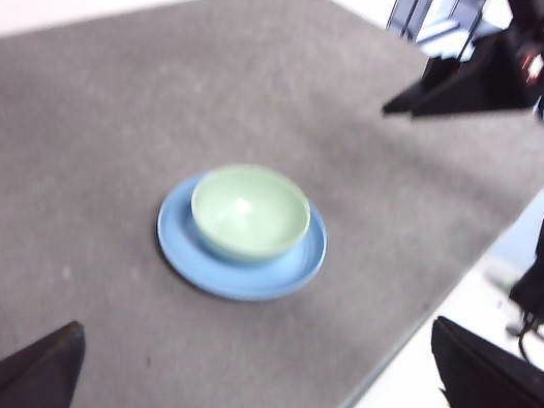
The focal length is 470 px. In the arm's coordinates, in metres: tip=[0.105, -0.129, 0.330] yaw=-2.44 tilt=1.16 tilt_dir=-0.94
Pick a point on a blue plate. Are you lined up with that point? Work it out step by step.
Blue plate: at (271, 280)
Where the gripper would land, going straight down: below the picture
Offset right in the picture: about 0.059 m
Offset up in the picture: about 0.262 m
Picture right, in the arm's axes = (cos(yaw), sin(yaw)) = (cos(-2.44), sin(-2.44)) = (-0.764, -0.645)
Picture up, in the arm's axes = (-sin(yaw), cos(yaw)) = (0.645, -0.764)
Move = offset right * picture right + offset up * picture up = 0.059 * (-0.764, -0.645) + 0.262 * (0.645, -0.764) = (0.124, -0.238) m
Goal = tip + move = (0.105, -0.129) + (0.124, -0.238) = (0.229, -0.367) m
Distance to move = sqrt(0.124^2 + (-0.238)^2) = 0.268 m
Lined up (within 0.02 m)? 0.268 >= 0.02, so no
